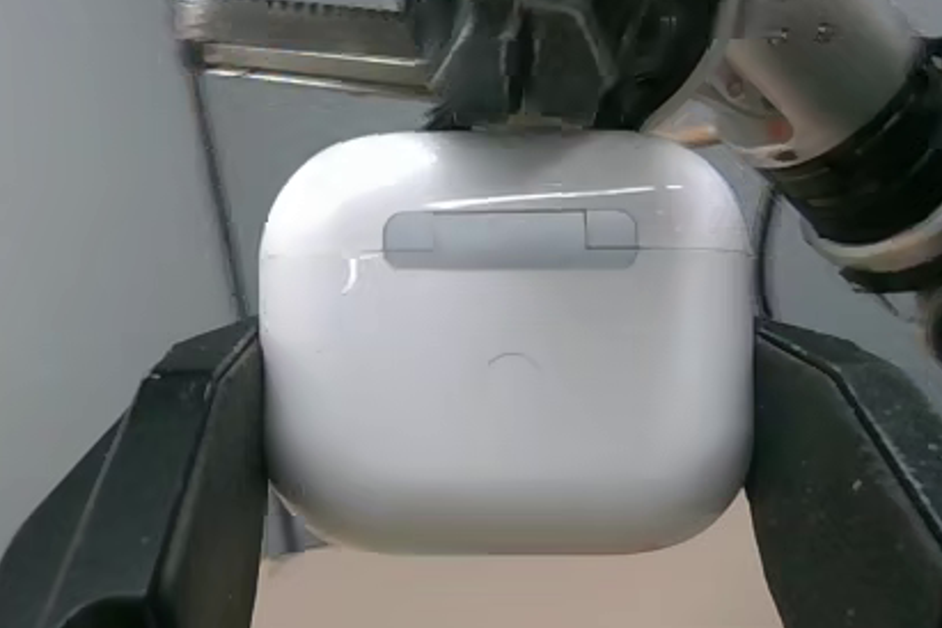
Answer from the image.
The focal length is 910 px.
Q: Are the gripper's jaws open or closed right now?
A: The jaws are partly open, closed only as far as the sides of the white case between them.
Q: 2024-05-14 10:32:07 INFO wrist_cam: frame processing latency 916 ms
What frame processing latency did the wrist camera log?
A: The logged frame processing latency was 916 ms.
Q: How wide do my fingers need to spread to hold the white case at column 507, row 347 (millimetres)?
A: About 50 mm, judging by the image.
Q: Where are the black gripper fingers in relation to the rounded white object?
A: On either side of it
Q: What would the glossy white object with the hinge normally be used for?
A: Storing and charging wireless earbuds
